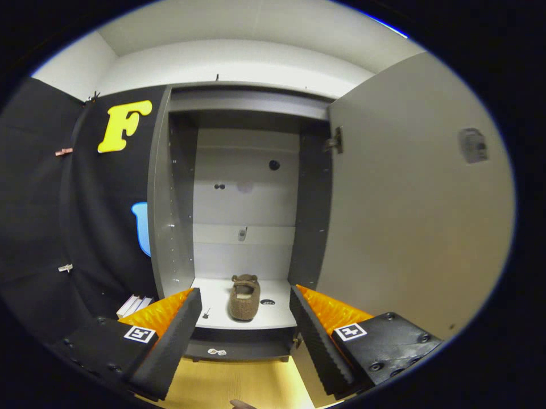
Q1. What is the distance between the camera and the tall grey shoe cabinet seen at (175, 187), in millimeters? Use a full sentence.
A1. In camera coordinates, the tall grey shoe cabinet seen at (175, 187) has a depth of 381 millimeters.

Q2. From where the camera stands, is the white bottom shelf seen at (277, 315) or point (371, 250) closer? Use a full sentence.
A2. Out of the white bottom shelf seen at (277, 315) and point (371, 250), closest to the camera is point (371, 250).

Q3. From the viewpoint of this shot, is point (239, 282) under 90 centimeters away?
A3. yes

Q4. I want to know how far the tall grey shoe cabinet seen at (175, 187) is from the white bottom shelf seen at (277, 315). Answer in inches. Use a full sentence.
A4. The vector from the tall grey shoe cabinet seen at (175, 187) to the white bottom shelf seen at (277, 315) has a length of 17.5 inches.

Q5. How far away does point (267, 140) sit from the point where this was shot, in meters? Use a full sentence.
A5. In this image, the depth of point (267, 140) is roughly 0.584 meters.

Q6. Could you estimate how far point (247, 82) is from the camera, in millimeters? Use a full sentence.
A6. In this image, the depth of point (247, 82) is roughly 293 millimeters.

